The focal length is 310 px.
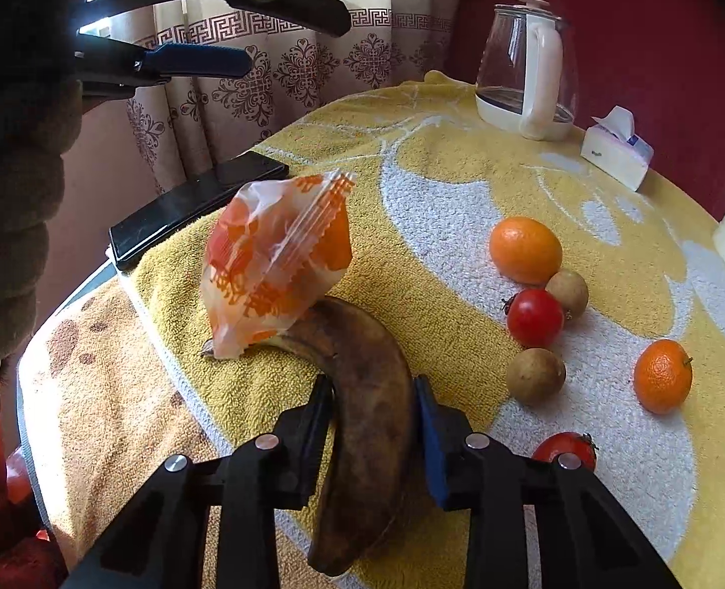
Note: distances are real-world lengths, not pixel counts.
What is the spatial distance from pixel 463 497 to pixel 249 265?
0.089 m

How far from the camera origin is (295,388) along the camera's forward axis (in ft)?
0.424

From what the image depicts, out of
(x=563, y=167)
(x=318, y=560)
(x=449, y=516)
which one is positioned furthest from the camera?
(x=563, y=167)

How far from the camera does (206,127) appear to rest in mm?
408

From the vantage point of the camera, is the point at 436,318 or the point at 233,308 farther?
the point at 436,318

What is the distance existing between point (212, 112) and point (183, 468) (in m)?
0.519

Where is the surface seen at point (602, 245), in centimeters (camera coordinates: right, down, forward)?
(19.0, -4.2, 18.9)

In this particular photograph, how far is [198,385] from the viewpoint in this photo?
13.0 centimetres

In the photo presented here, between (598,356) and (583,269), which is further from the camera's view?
(583,269)

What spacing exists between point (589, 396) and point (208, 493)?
166 millimetres

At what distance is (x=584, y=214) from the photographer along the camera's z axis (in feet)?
0.695

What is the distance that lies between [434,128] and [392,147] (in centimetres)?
7.1

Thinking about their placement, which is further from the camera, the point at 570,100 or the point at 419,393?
the point at 570,100

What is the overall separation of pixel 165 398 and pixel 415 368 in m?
0.127

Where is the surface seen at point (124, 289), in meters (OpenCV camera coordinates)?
(-0.166, -0.005, 0.168)

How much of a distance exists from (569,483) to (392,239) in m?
0.167

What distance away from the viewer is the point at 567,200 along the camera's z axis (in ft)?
0.734

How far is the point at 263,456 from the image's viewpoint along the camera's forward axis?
0.227 ft

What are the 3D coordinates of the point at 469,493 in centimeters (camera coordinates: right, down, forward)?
(2.6, 4.8, 6.0)

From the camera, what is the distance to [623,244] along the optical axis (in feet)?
0.619

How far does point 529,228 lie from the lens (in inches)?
5.95

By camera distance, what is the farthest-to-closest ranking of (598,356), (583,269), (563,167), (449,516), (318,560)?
1. (563,167)
2. (583,269)
3. (598,356)
4. (449,516)
5. (318,560)

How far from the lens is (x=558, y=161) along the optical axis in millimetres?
276
